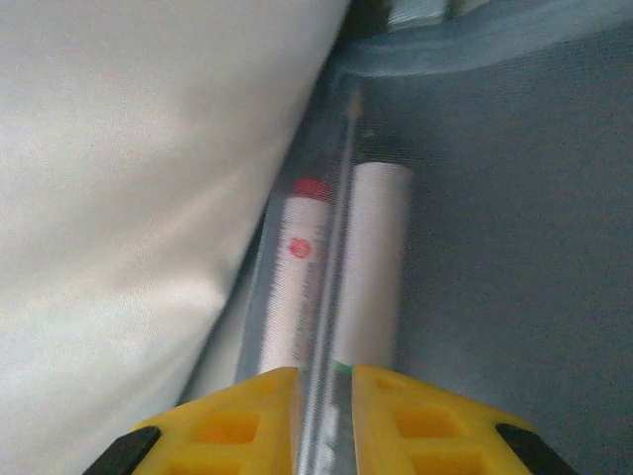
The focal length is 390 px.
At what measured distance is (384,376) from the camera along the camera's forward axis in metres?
0.082

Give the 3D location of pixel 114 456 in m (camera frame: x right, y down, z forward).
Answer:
(-0.030, 0.032, 0.057)

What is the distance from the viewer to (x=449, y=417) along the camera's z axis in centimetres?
6.8

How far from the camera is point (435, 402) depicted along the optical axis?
0.231 feet

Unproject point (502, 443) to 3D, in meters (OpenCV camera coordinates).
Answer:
(0.028, 0.030, 0.058)

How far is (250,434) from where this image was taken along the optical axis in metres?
0.071

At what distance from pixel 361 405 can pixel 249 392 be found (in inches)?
0.85

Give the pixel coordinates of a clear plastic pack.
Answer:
[332, 267]

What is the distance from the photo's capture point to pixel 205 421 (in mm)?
69

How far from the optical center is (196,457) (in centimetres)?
5.8

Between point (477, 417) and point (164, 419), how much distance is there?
0.053m

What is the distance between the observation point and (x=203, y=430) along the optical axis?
67 mm

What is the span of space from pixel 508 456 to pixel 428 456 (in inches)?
0.43

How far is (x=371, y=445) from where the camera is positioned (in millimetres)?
61
